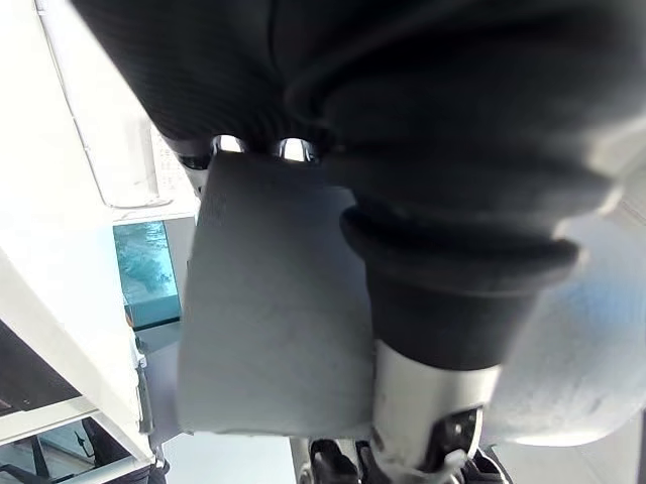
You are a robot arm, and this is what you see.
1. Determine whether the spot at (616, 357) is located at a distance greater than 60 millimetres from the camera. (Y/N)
Y.
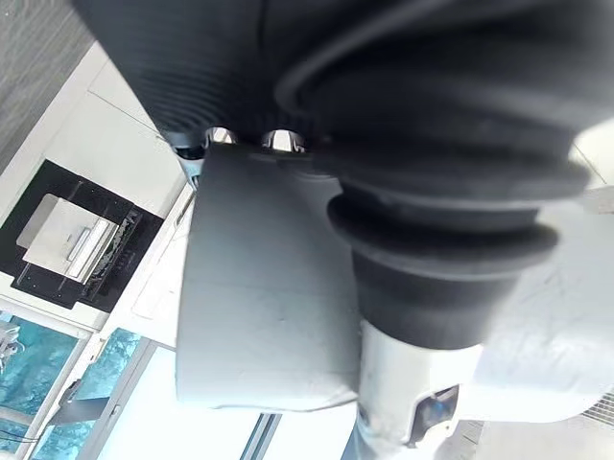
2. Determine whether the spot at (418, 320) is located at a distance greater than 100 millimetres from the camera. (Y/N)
N.
